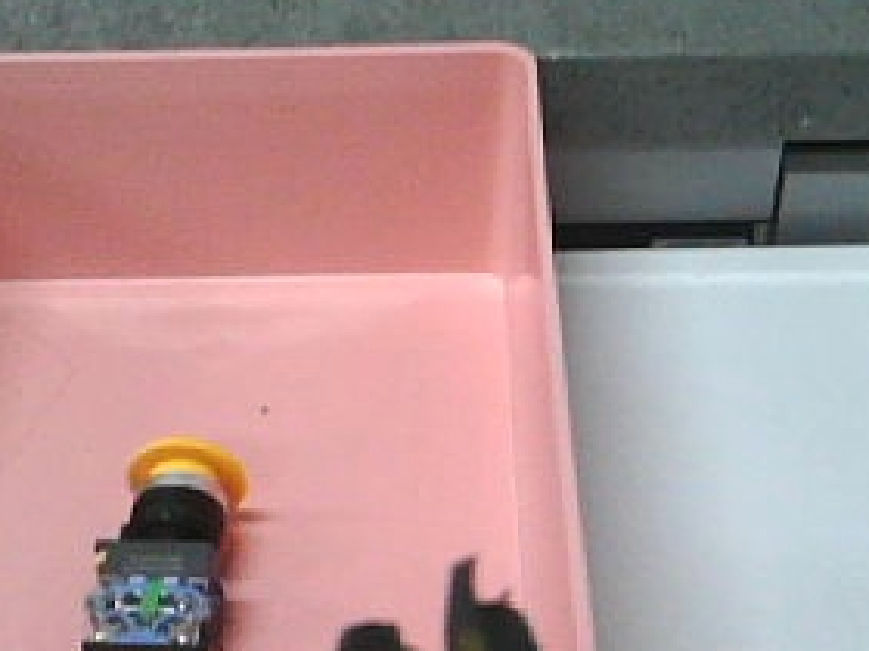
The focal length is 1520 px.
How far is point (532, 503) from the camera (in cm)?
46.2
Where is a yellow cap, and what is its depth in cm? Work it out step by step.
Location: (181, 454)
Opposite edges: (134, 457), (247, 478)
Span in the image = sqrt((247 - 134)^2 + (478 - 457)^2) = 115 px
Real span: about 3.7 cm
Distance from the camera = focal length * real span / span in the image = 1520 * 3.7 / 115 = 48.9 cm
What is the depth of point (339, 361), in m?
0.57
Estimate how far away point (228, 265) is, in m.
0.60
